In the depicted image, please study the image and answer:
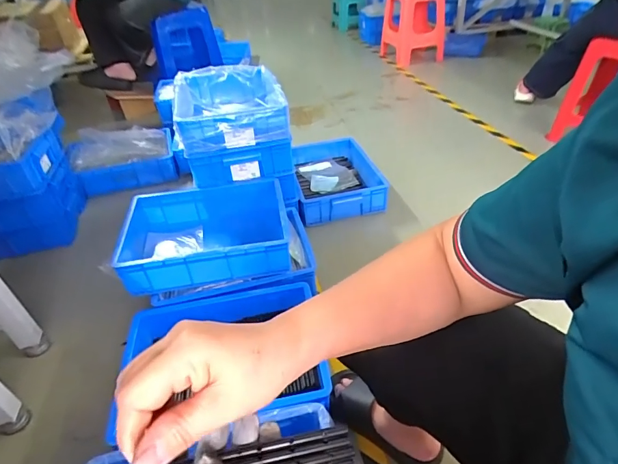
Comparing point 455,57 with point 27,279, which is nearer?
point 27,279

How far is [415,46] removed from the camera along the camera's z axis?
7.760 ft

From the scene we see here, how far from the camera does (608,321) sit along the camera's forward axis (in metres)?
0.21

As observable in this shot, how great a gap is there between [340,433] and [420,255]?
0.551 ft

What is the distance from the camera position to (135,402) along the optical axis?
0.761 ft

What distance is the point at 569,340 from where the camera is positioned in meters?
0.25

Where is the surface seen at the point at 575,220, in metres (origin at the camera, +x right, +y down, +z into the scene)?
(0.160, -0.007, 0.225)

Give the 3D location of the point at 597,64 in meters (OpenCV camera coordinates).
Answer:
(1.124, -0.650, 1.452)

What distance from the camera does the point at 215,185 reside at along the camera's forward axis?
1.19 metres

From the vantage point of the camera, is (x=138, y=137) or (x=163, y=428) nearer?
(x=163, y=428)

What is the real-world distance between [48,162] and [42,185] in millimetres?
98

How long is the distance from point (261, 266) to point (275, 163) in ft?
1.15

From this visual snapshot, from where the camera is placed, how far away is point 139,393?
0.23 m

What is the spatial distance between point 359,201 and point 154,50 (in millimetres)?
1964

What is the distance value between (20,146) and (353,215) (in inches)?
42.56

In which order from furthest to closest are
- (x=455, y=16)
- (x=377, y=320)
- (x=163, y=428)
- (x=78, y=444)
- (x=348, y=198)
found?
(x=455, y=16) → (x=348, y=198) → (x=78, y=444) → (x=377, y=320) → (x=163, y=428)

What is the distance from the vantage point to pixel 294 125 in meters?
2.15

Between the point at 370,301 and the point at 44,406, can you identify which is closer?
the point at 370,301

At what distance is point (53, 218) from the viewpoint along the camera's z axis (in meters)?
1.41

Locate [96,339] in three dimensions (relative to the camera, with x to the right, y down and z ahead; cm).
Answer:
(-58.6, 30.0, 115.0)

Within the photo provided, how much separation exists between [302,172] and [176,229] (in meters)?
0.55

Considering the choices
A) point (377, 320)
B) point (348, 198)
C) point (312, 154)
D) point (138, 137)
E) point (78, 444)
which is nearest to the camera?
point (377, 320)

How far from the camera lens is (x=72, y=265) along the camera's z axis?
1483mm
